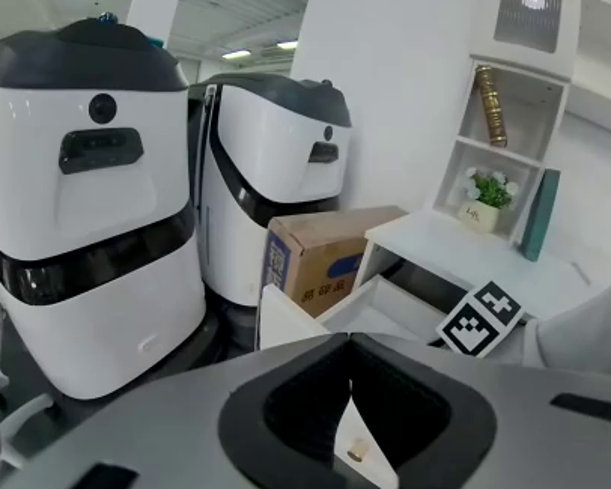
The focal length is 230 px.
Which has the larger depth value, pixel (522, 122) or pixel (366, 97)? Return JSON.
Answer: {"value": "pixel (366, 97)"}
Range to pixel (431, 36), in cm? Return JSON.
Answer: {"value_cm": 62.1}
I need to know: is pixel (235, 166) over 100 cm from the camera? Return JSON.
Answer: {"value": false}
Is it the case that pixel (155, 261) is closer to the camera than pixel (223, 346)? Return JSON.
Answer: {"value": true}
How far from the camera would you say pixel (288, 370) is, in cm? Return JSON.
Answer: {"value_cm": 7.8}
